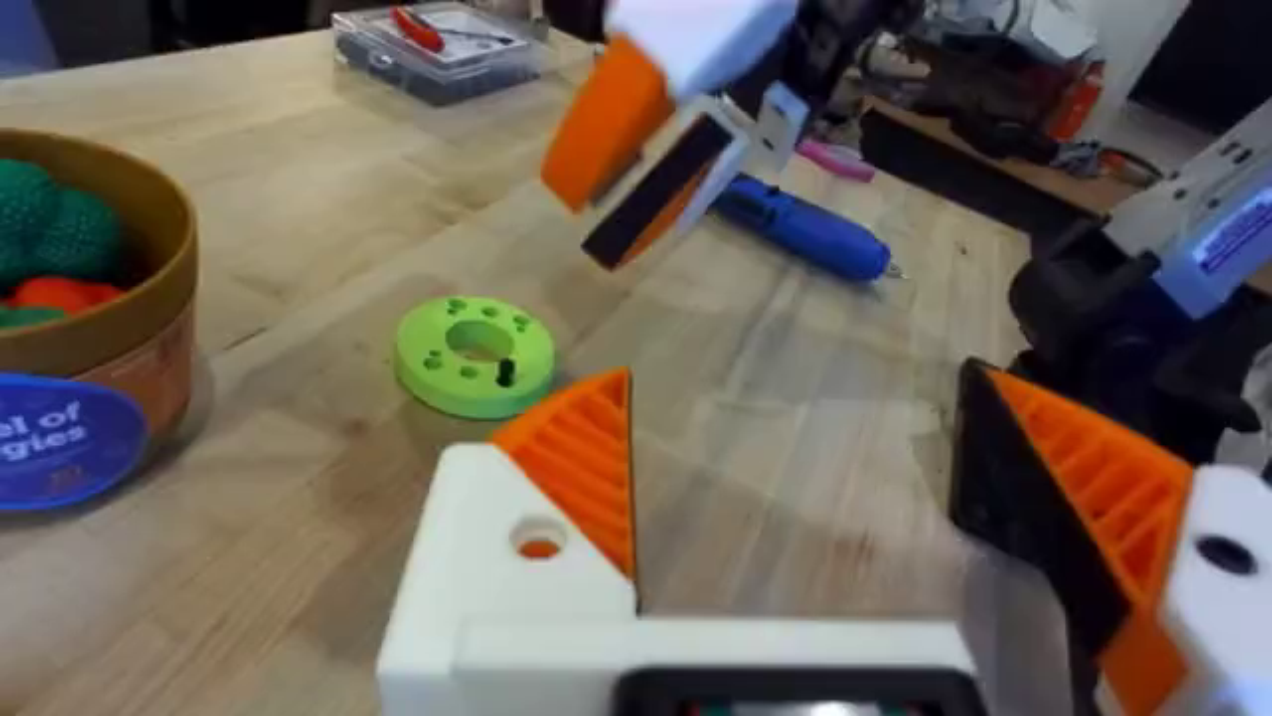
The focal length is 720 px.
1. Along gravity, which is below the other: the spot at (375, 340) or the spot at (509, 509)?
The spot at (375, 340).
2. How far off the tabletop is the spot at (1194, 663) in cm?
~21.9 cm.
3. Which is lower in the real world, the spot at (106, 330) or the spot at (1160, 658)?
The spot at (106, 330).
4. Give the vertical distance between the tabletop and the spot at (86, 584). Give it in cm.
~0.0 cm.
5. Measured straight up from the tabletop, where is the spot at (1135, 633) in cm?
~21.4 cm.
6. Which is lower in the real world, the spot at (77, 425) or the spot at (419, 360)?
The spot at (419, 360).
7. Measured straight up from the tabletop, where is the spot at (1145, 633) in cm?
~21.5 cm.
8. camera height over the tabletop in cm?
~27.0 cm.
